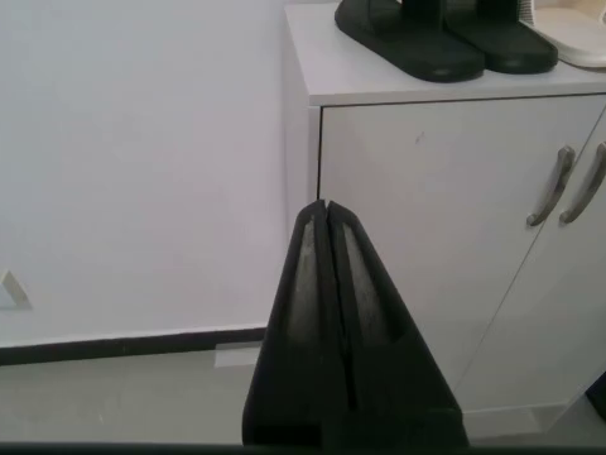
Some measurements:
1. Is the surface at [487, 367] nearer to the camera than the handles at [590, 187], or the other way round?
the handles at [590, 187]
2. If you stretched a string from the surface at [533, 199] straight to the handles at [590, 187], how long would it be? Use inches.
2.1 in
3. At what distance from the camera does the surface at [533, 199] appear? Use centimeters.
45.0 cm
